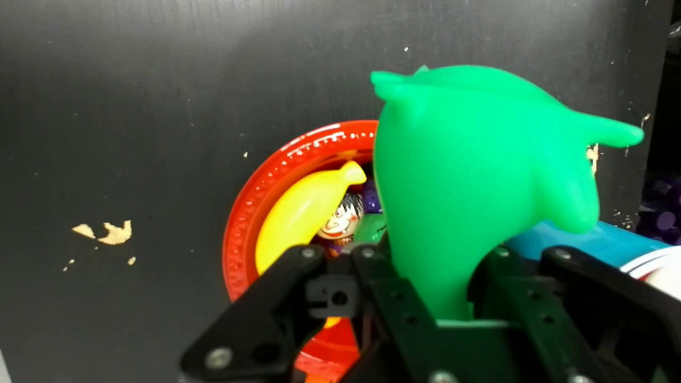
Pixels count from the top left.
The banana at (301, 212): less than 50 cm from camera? Yes
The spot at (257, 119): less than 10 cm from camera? No
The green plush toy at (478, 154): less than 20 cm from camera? Yes
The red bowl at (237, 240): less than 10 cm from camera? No
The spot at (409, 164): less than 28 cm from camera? Yes
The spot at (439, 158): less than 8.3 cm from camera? No
